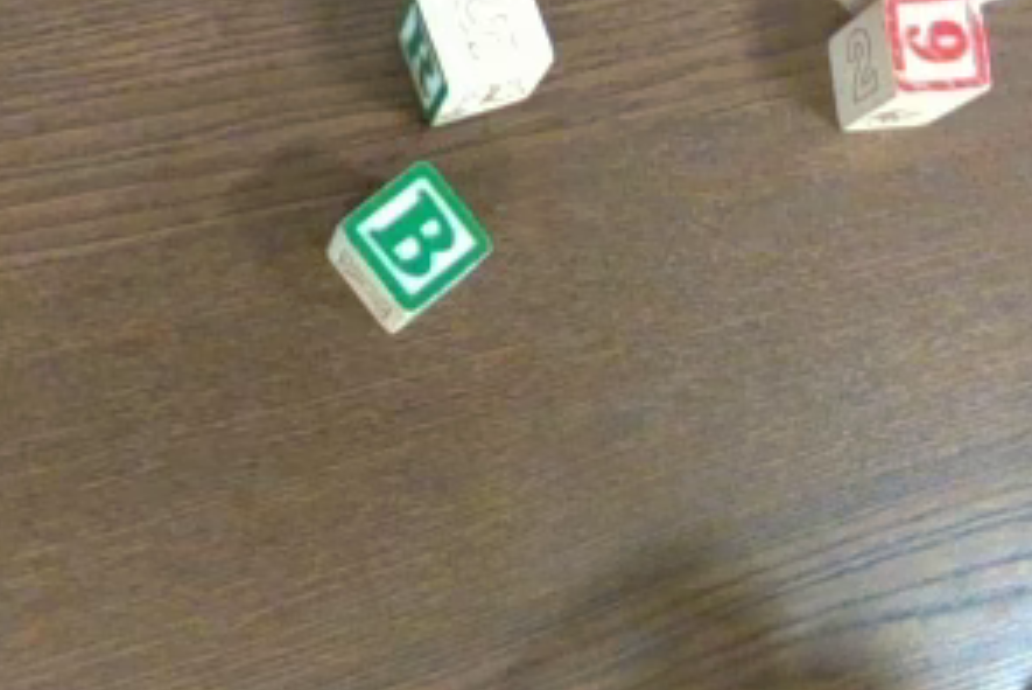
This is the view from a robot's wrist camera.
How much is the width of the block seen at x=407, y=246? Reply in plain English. To grasp the block seen at x=407, y=246, the gripper must open about 1.4 in.
